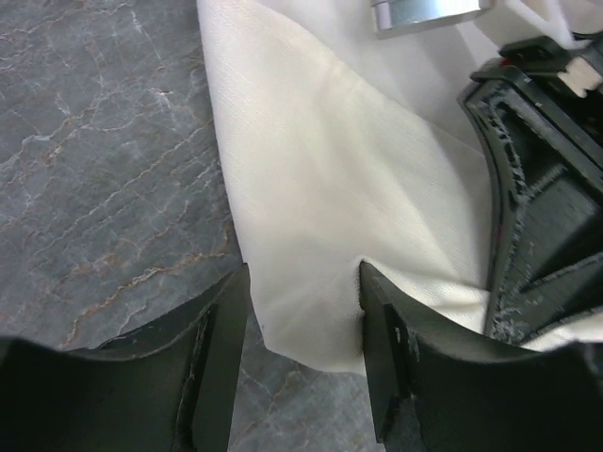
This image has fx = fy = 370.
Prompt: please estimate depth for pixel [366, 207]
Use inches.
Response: I'd say 7.2 inches.

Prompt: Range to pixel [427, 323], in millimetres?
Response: I'd estimate 87 millimetres.

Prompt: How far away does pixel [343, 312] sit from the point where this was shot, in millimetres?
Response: I'd estimate 174 millimetres.

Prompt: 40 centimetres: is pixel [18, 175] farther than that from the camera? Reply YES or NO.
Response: NO.

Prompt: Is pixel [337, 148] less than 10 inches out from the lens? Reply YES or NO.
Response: YES.

